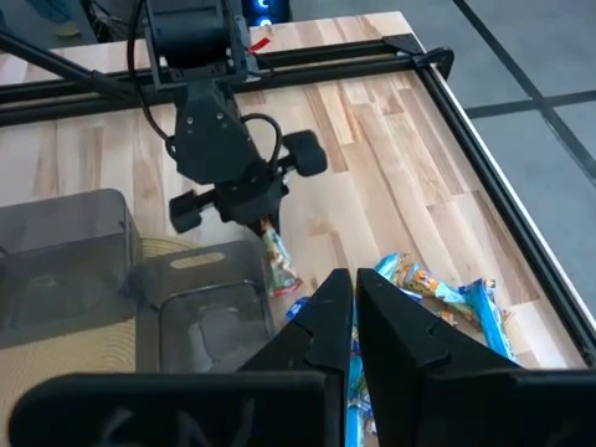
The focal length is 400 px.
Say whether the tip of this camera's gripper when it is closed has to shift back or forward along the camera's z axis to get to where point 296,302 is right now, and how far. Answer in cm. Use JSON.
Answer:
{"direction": "forward", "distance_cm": 36.1}

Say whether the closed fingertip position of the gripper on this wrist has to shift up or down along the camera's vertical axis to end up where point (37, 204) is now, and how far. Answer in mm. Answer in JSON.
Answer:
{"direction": "up", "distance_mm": 40}

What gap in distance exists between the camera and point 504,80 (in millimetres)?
2007

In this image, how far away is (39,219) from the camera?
0.492m

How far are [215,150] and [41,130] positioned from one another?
45.7 centimetres

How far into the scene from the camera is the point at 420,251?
51.9 centimetres

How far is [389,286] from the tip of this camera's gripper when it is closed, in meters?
0.017

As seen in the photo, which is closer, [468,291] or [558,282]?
[468,291]

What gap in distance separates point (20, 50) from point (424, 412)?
68.2 centimetres

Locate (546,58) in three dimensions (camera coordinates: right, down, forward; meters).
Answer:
(1.359, -0.897, 2.103)

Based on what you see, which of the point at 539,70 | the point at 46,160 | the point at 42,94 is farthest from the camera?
the point at 539,70

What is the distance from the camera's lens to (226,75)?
1.179 feet

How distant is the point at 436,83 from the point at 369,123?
0.151m

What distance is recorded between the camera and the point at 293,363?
6.0 centimetres

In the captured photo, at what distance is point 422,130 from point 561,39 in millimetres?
2237

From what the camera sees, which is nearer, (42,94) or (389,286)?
(389,286)

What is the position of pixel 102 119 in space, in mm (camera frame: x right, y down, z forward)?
(-307, -164, 655)

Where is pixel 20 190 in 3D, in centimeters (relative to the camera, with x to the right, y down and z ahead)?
(-38.4, -4.6, 58.1)

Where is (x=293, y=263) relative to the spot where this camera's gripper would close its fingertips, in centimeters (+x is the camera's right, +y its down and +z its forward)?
(-2.2, 3.3, 40.6)

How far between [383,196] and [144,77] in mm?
439

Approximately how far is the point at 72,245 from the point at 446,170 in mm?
521

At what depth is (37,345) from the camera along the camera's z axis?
1.515ft

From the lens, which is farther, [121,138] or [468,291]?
[121,138]

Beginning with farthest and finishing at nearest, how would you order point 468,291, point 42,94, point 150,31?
1. point 42,94
2. point 468,291
3. point 150,31

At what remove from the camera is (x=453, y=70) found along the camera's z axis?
2.051m

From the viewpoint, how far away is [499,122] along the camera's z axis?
1838 millimetres

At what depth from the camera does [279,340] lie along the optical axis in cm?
6.8
